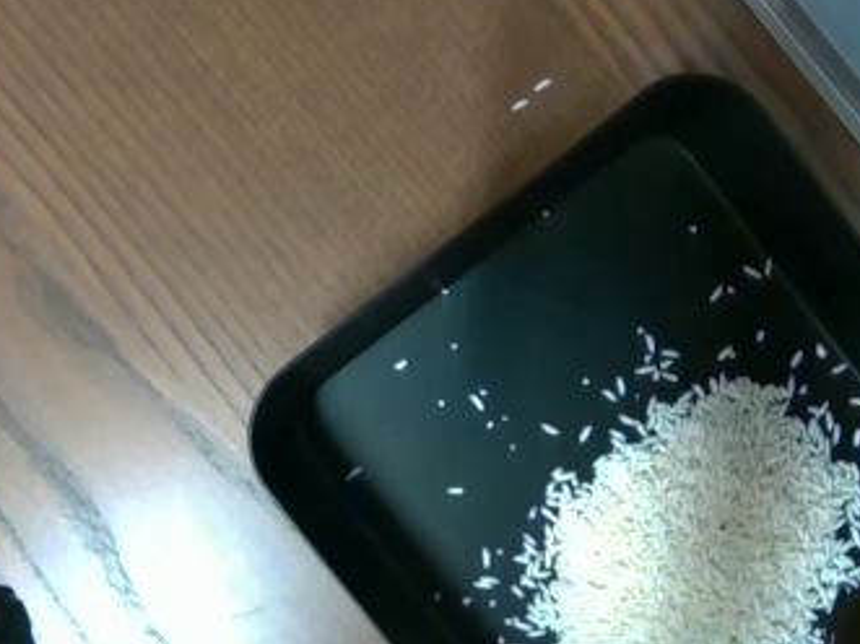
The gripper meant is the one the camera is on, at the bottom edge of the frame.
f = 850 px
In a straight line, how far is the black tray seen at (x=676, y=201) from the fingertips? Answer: roughly 0.225 m
